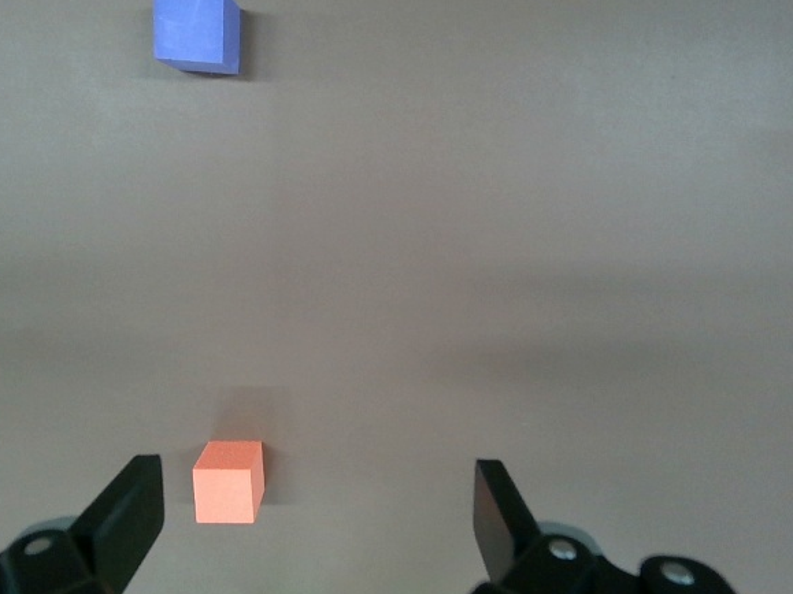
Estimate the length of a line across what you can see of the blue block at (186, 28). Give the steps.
Physical size: about 7.3 cm
Endpoints: (154, 28), (239, 30)
Apparent size = sqrt((239 - 154)^2 + (30 - 28)^2) = 85 px
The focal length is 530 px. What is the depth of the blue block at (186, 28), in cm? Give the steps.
Distance from the camera = focal length * physical size / apparent size = 530 * 7.3 / 85 = 45.5 cm
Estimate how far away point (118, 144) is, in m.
0.525
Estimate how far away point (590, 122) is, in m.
0.518
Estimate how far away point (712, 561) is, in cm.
62.4
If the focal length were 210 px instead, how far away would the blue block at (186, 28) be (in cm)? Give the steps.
Distance from the camera = focal length * physical size / apparent size = 210 * 7.3 / 85 = 18.0 cm
